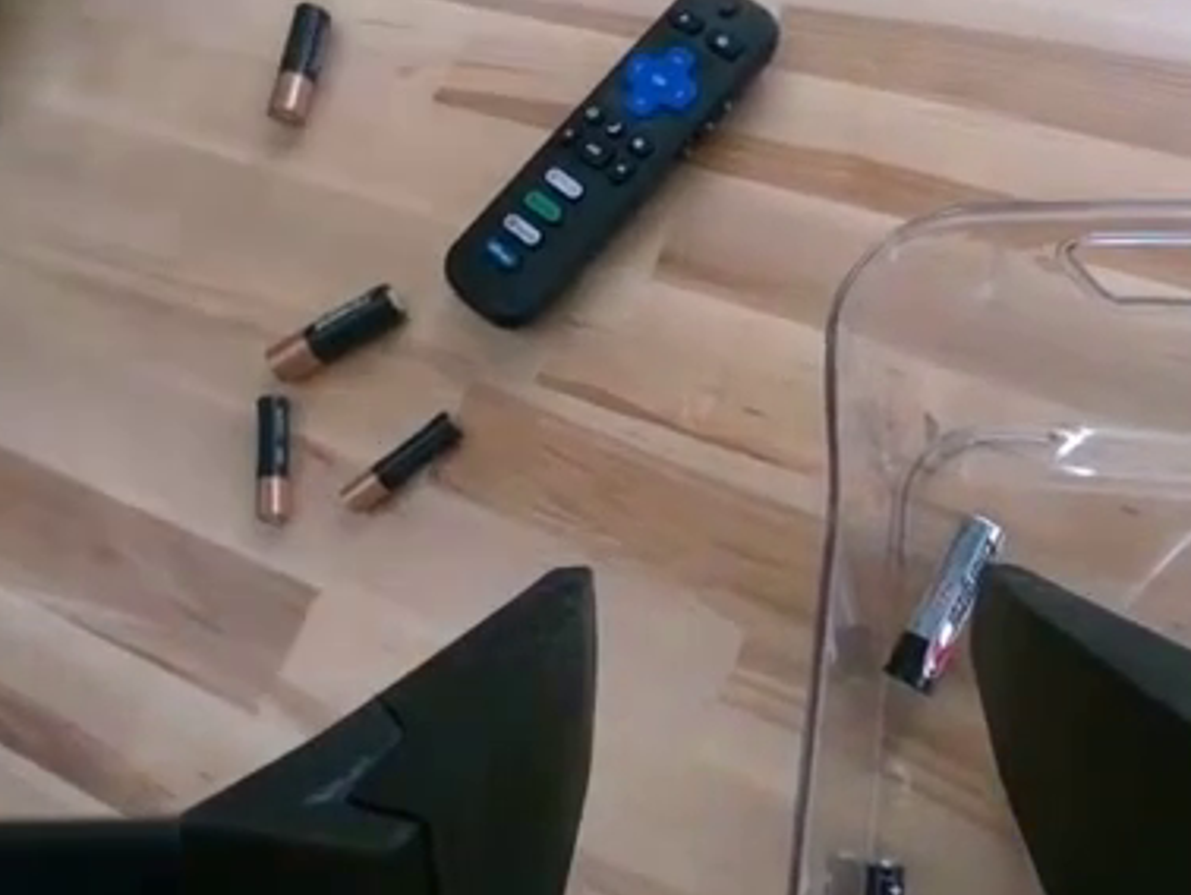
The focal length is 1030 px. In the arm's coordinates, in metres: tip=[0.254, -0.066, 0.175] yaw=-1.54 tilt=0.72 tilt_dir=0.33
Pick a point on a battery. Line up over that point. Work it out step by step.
Battery: pixel (924, 650)
Where the gripper would land: (911, 714)
Error right in the image ≈ 0.005 m
Error up in the image ≈ 0.017 m
Image right, in the arm's axes = (cos(yaw), sin(yaw)) = (cos(-1.54), sin(-1.54)) = (0.031, -1.000)
Image up, in the arm's axes = (-sin(yaw), cos(yaw)) = (1.000, 0.031)
Move = error right · image right + error up · image up = 0.005 · (0.031, -1.000) + 0.017 · (1.000, 0.031) = (0.017, -0.004) m
New position = tip + move = (0.254, -0.066) + (0.017, -0.004) = (0.271, -0.070) m
Length of the move = √(0.017² + (-0.004)²) = 0.017 m
Lined up already (within 0.02 m)? 0.017 < 0.02, so yes
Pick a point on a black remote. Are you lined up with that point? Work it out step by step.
Black remote: pixel (666, 96)
Where the gripper would land: (911, 714)
Error right in the image ≈ -0.067 m
Error up in the image ≈ 0.198 m
Image right, in the arm's axes = (cos(yaw), sin(yaw)) = (cos(-1.54), sin(-1.54)) = (0.031, -1.000)
Image up, in the arm's axes = (-sin(yaw), cos(yaw)) = (1.000, 0.031)
Move = error right · image right + error up · image up = -0.067 · (0.031, -1.000) + 0.198 · (1.000, 0.031) = (0.196, 0.073) m
New position = tip + move = (0.254, -0.066) + (0.196, 0.073) = (0.450, 0.007) m
Length of the move = √(0.196² + 0.073²) = 0.209 m
Lined up (within 0.02 m)? 0.209 ≥ 0.02, so no
